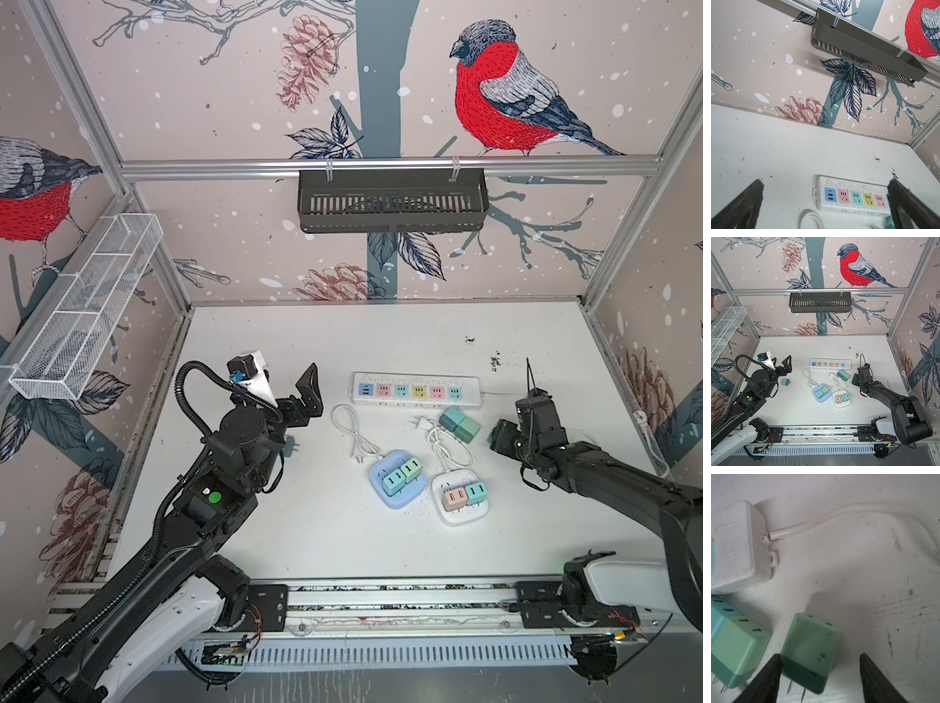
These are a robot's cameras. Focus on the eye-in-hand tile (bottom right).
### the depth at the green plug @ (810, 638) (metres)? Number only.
0.10

